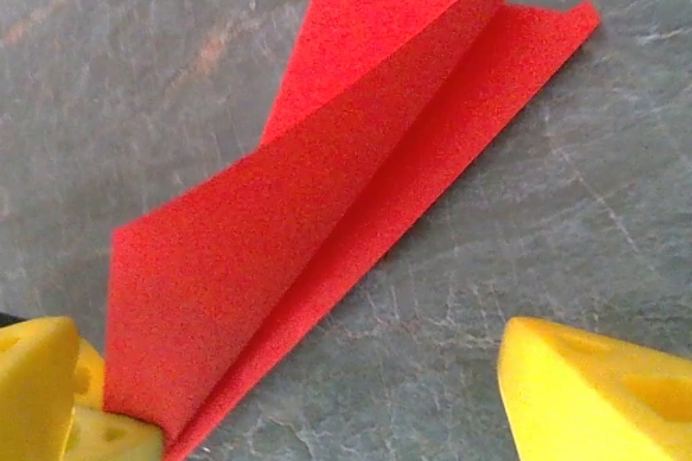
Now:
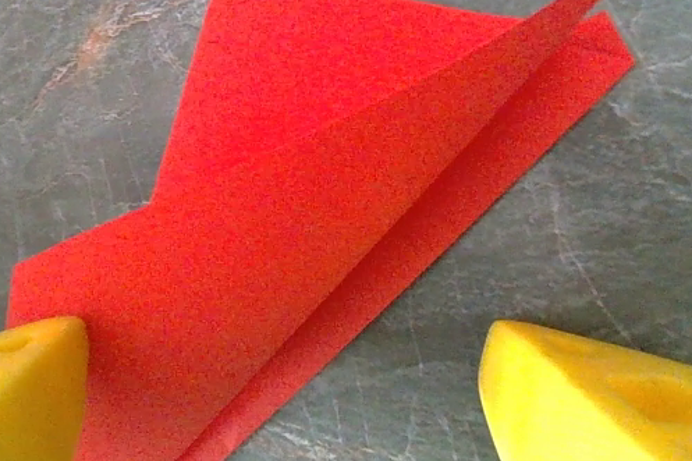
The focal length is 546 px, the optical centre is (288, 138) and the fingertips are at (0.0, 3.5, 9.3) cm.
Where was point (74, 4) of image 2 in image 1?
[195, 25]
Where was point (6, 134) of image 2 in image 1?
[137, 125]
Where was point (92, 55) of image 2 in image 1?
[208, 58]
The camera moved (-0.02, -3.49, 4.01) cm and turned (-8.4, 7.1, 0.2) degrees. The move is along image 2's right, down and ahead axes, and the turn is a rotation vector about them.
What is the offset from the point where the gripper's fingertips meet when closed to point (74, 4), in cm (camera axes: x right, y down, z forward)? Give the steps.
Match in image 1: (195, 25)
Lens distortion: small
Corrected for the turn = (195, 25) rotated by (8.4, -7.1, -0.2) degrees = (117, -66)
Parallax in y = -66 - 4 = -70 px
Pixels from centre = -66 - 138 = -204 px
Depth = (focal length · move down - pixels from centre · move ahead) / parallax = (546 · (-3.49) - (-204) · 4.01) / (-70) = (-1905.54 - (-818.04)) / (-70) = -1087.5 / (-70) = 15.5 cm
Right of the camera = (x - centre x) · depth / focal length = (74 - 288) · 15.5 / 546 = -6.1 cm
Down from the camera = (y - centre y) · depth / focal length = (4 - 138) · 15.5 / 546 = -3.8 cm
From the fingertips = (right, down, depth) - fingertips = (-6.1, -3.8, 15.5) - (0.0, 3.5, 9.3) = (-6.1, -7.3, 6.2) cm
Is that point where the fingertips would close? no
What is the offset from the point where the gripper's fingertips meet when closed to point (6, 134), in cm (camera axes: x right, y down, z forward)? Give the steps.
Match in image 1: (137, 125)
Lens distortion: small
Corrected for the turn = (137, 125) rotated by (8.4, -7.1, -0.2) degrees = (58, 42)
Parallax in y = 42 - 134 = -92 px
Pixels from centre = 42 - 138 = -96 px
Depth = (focal length · move down - pixels from centre · move ahead) / parallax = (546 · (-3.49) - (-96) · 4.01) / (-92) = (-1905.54 - (-384.96)) / (-92) = -1520.58 / (-92) = 16.5 cm
Right of the camera = (x - centre x) · depth / focal length = (6 - 288) · 16.5 / 546 = -8.5 cm
Down from the camera = (y - centre y) · depth / focal length = (134 - 138) · 16.5 / 546 = -0.1 cm
From the fingertips = (right, down, depth) - fingertips = (-8.5, -0.1, 16.5) - (0.0, 3.5, 9.3) = (-8.5, -3.6, 7.2) cm
Is that point where the fingertips would close? no
